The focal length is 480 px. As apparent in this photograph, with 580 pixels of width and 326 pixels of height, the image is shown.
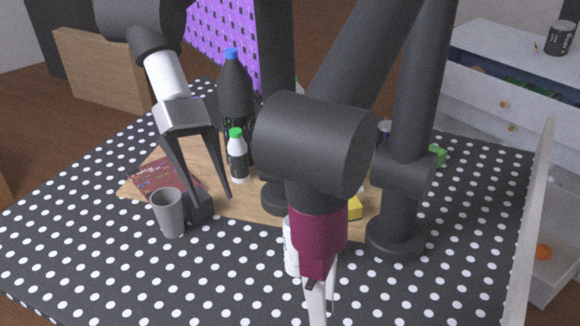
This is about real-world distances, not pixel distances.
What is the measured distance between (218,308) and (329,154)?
56.2 cm

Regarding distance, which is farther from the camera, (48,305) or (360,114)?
(48,305)

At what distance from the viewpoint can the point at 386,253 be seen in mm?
961

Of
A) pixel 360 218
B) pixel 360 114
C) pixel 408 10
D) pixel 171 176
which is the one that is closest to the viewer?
pixel 360 114

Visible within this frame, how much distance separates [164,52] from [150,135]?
0.782 m

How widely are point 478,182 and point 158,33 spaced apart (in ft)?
2.839

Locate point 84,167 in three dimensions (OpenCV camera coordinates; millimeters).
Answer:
(-551, 13, 1277)

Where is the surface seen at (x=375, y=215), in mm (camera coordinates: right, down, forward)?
(195, 120, 1092)

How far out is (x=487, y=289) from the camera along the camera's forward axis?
919 mm

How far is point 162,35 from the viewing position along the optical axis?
64.8cm

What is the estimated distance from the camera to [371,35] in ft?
1.701

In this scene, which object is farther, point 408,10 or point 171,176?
point 171,176

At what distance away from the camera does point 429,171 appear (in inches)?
33.39

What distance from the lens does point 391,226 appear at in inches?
37.40

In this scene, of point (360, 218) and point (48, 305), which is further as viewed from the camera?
point (360, 218)

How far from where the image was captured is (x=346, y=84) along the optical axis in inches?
19.45

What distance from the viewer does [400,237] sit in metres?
0.962

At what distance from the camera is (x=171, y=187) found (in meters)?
1.035

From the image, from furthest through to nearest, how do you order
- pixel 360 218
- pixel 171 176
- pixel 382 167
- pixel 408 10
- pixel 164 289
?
1. pixel 171 176
2. pixel 360 218
3. pixel 164 289
4. pixel 382 167
5. pixel 408 10

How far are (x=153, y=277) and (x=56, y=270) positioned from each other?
21.0cm

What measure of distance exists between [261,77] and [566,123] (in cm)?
121.9

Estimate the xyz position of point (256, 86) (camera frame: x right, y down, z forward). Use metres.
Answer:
(-0.090, -0.204, 1.265)

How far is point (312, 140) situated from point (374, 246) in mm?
572
